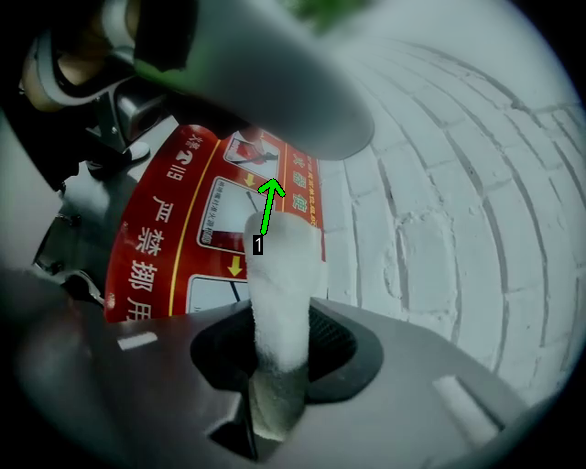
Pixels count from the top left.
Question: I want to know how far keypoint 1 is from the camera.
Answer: 0.145 meters

